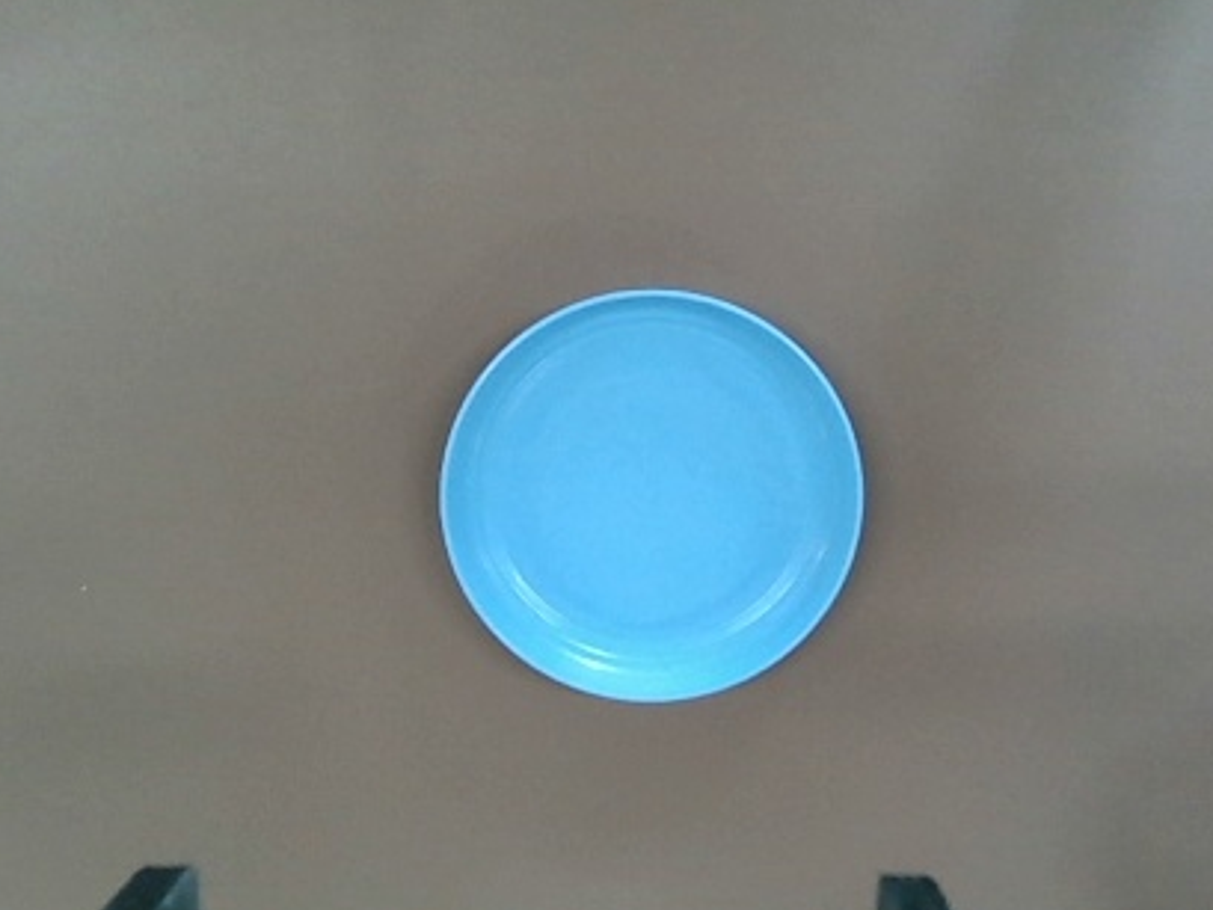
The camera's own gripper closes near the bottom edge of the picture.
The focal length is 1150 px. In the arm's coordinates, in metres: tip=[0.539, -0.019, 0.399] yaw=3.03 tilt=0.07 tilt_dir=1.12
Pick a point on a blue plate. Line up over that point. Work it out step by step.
Blue plate: at (653, 496)
Spot straight below the gripper: (612, 459)
Error right in the image ≈ 0.019 m
Error up in the image ≈ -0.018 m
Image right, in the arm's axes = (cos(yaw), sin(yaw)) = (cos(3.03), sin(3.03)) = (-0.994, 0.111)
Image up, in the arm's axes = (-sin(yaw), cos(yaw)) = (-0.111, -0.994)
Move = error right · image right + error up · image up = 0.019 · (-0.994, 0.111) + (-0.018) · (-0.111, -0.994) = (-0.017, 0.020) m
New position = tip + move = (0.539, -0.019) + (-0.017, 0.020) = (0.522, 0.001) m
Length of the move = √((-0.017)² + 0.020²) = 0.026 m
Lined up before the move (within 0.02 m)? 0.026 ≥ 0.02, so no
